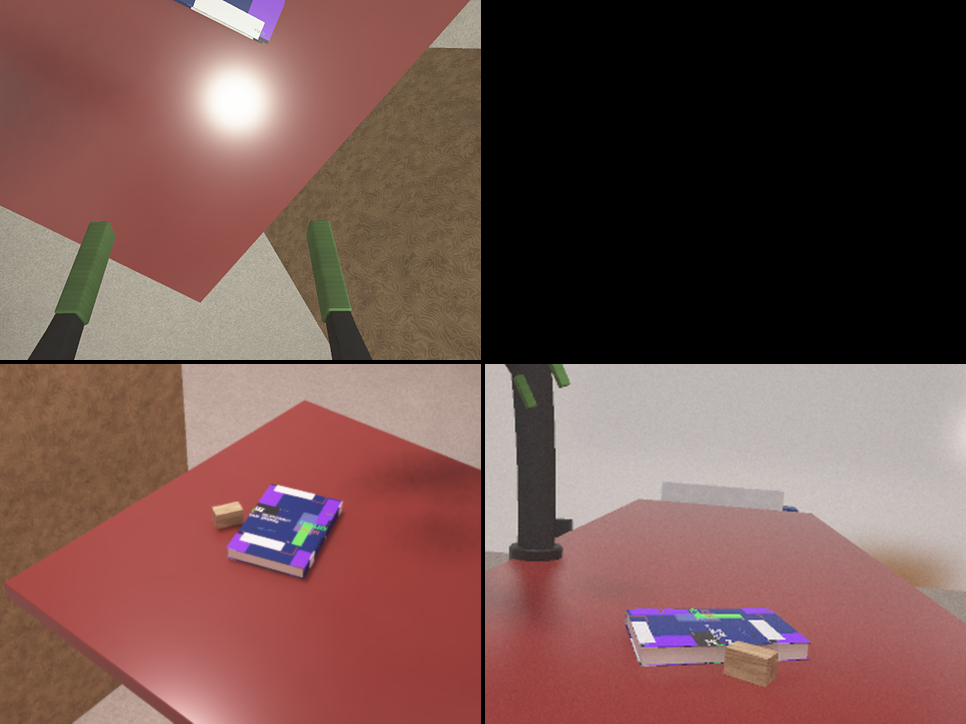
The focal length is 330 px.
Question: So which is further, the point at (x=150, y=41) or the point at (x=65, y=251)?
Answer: The point at (x=65, y=251).

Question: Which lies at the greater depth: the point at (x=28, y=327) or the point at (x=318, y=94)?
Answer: The point at (x=28, y=327).

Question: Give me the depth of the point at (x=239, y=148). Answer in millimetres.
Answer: It's about 371 mm away.

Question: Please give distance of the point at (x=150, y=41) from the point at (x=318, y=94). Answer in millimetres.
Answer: It comes to 184 mm.

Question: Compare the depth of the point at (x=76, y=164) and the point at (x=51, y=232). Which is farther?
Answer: The more distant is the point at (x=51, y=232).

